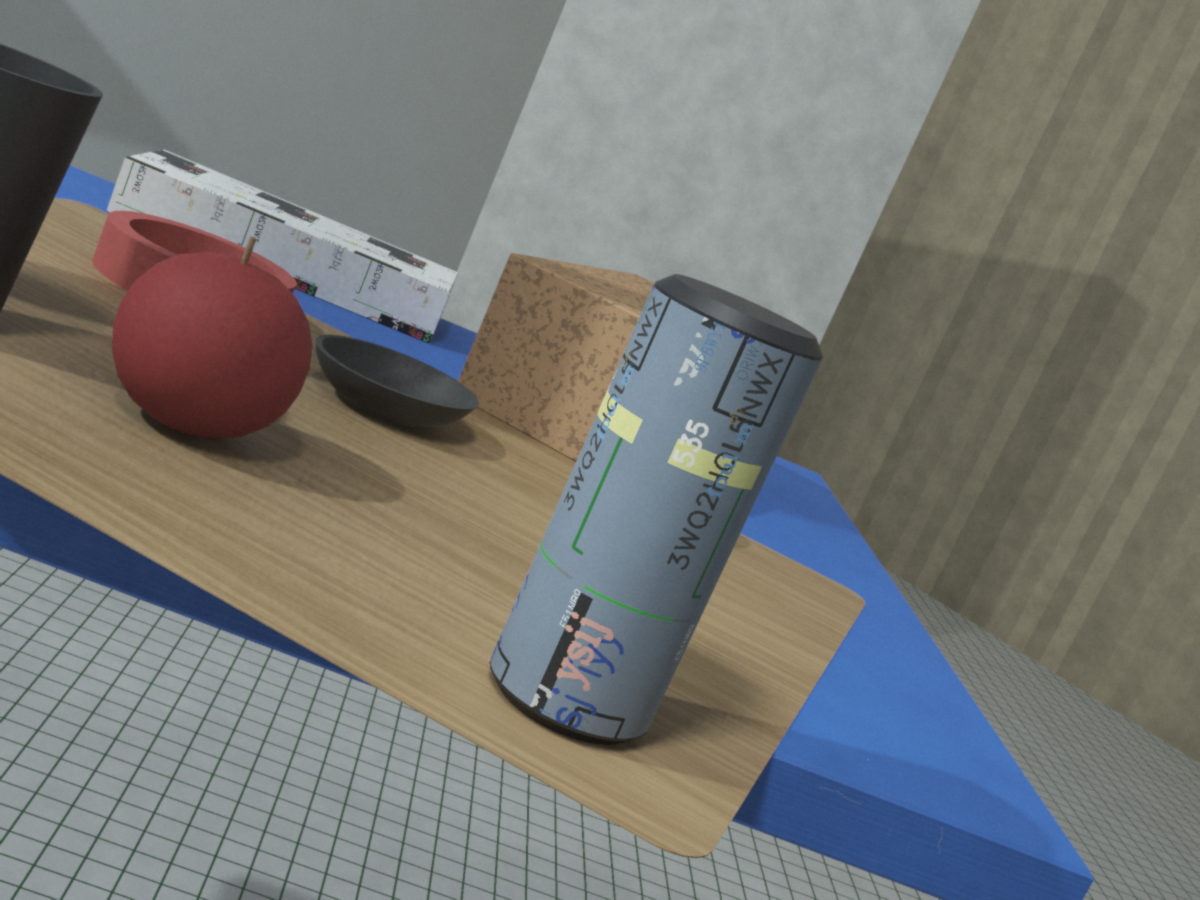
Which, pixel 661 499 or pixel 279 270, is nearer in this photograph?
pixel 661 499

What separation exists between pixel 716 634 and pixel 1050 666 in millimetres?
3607

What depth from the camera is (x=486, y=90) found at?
400.7 cm

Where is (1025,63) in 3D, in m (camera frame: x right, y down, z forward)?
(1.214, -1.103, 4.146)

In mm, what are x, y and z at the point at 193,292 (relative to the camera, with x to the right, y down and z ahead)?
(-142, -55, 506)

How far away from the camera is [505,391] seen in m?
0.76

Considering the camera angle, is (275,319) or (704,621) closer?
(275,319)

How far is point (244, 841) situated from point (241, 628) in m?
1.27

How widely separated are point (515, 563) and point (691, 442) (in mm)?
169

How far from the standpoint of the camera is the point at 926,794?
1.657 ft

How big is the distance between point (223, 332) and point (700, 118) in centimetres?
205.5

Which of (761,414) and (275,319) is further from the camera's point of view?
(275,319)

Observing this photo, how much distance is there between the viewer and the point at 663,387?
0.40 m

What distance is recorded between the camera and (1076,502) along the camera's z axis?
12.926 ft

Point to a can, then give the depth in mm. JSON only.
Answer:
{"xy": [652, 510], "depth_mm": 406}

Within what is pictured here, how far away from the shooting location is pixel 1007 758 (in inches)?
22.84

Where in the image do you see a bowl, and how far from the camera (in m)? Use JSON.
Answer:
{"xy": [395, 377], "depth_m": 0.710}

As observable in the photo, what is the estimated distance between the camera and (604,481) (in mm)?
412

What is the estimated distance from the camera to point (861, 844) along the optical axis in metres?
0.49
